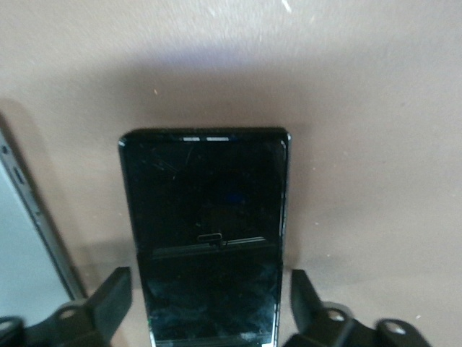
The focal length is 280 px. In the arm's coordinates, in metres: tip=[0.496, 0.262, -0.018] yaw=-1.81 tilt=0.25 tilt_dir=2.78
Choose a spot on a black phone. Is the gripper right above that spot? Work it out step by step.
Black phone: at (206, 217)
Where the gripper would land: (214, 276)
Gap right in the picture ≈ 0.000 m
Gap up in the picture ≈ 0.054 m
Picture right, in the arm's axes = (cos(yaw), sin(yaw)) = (cos(-1.81), sin(-1.81)) = (-0.237, -0.972)
Picture up, in the arm's axes = (-sin(yaw), cos(yaw)) = (0.972, -0.237)
Move = gap right × picture right + gap up × picture up = 0.000 × (-0.237, -0.972) + 0.054 × (0.972, -0.237) = (0.052, -0.013) m
Goal = tip + move = (0.496, 0.262) + (0.052, -0.013) = (0.548, 0.249) m
Length of the move = √(0.052² + (-0.013)²) = 0.054 m
Lined up (within 0.02 m)? 0.054 ≥ 0.02, so no
